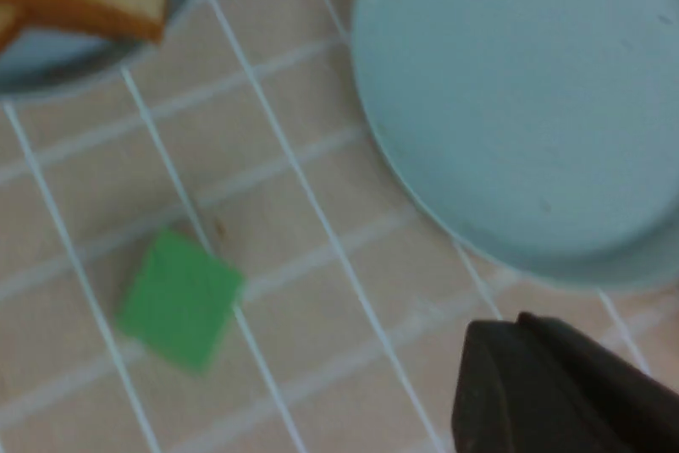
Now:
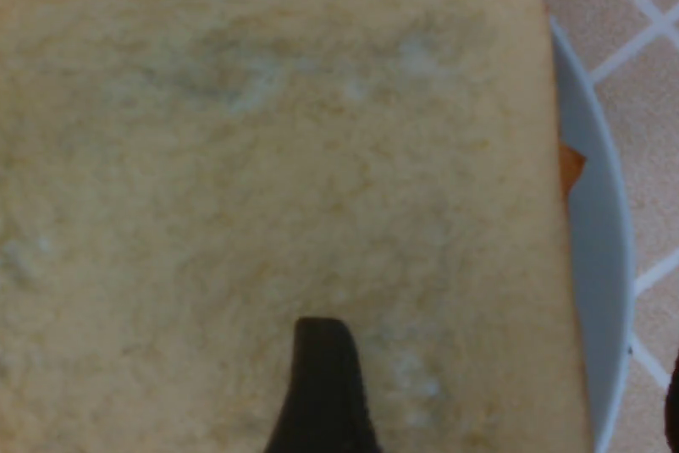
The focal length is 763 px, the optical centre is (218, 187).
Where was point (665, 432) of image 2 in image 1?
on the gripper
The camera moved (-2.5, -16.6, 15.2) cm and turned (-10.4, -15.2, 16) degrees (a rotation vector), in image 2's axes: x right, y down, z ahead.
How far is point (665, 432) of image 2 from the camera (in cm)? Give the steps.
In image 1: it moves with the camera, so can't triangulate
Estimated depth ≈ 10.7 cm
